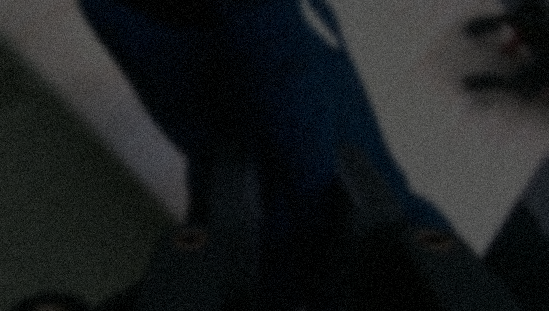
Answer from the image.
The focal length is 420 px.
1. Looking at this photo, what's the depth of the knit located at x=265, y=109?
The z-distance from the camera to the knit located at x=265, y=109 is 0.087 m.
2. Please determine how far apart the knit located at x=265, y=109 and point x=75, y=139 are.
Point x=75, y=139 lies at a distance from the knit located at x=265, y=109 of about 0.344 m.
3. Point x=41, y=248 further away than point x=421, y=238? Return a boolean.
true
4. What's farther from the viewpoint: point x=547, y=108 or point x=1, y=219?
In this photo, of point x=547, y=108 and point x=1, y=219, the more distant one is point x=547, y=108.
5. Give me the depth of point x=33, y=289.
By my estimate, point x=33, y=289 is 0.332 m from the camera.
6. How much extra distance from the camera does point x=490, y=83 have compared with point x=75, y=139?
The depth of point x=490, y=83 exceeds that of point x=75, y=139 by 0.120 m.
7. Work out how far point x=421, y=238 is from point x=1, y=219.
As the crow flies, point x=421, y=238 to point x=1, y=219 is 0.377 m.
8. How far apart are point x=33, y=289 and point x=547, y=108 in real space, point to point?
Taking depth into account, point x=33, y=289 and point x=547, y=108 are 0.611 m apart.
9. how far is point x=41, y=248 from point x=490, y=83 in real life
The 3D distance between point x=490, y=83 and point x=41, y=248 comes to 0.503 m.
